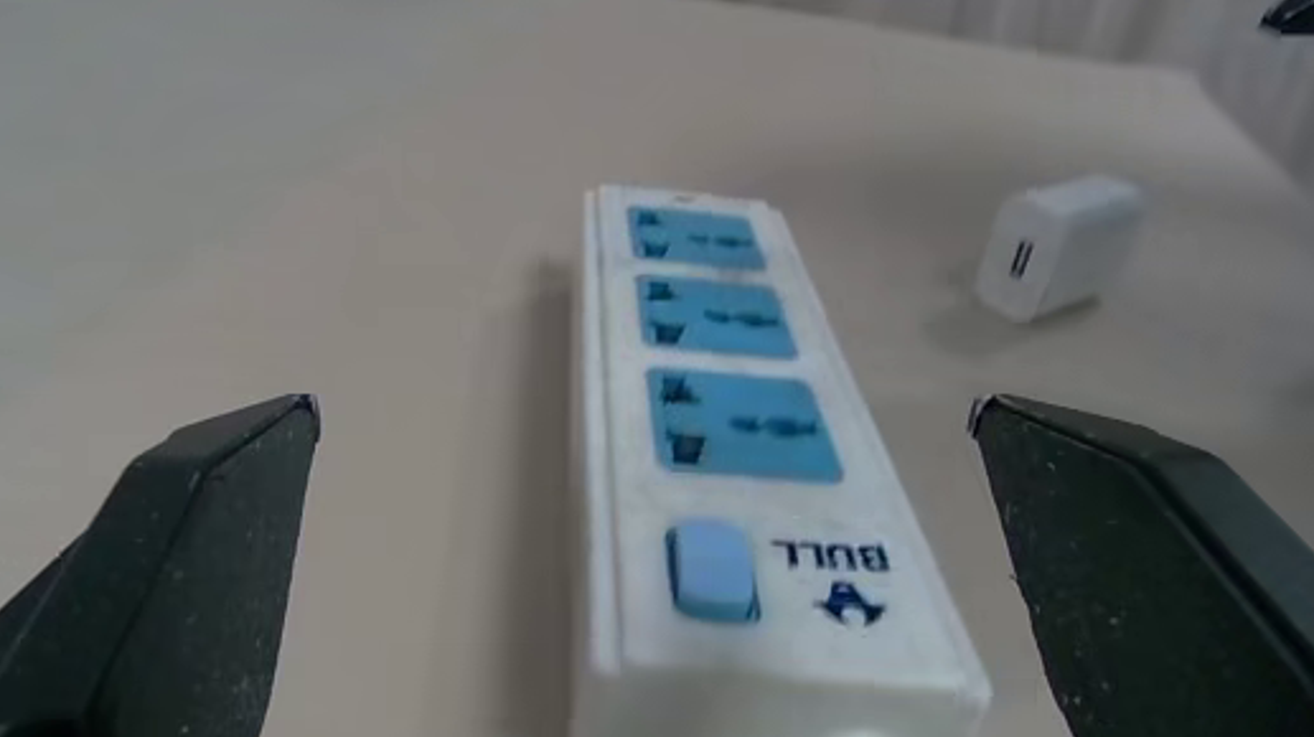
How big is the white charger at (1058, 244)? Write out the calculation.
Real size ≈ 4.5 cm
Endpoints: (1032, 317), (1083, 179)
Size in pixels = √((1083 − 1032)² + (317 − 179)²) = 147 px
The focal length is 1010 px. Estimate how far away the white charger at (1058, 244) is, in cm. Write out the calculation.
Depth = focal length × real size ÷ size in pixels = 1010 × 4.5 ÷ 147 = 30.9 cm
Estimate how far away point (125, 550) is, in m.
0.068
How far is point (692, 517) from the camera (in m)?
0.164
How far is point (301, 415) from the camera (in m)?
0.097
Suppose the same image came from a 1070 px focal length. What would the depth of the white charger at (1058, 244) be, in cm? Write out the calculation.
Depth = focal length × real size ÷ size in pixels = 1070 × 4.5 ÷ 147 = 32.8 cm
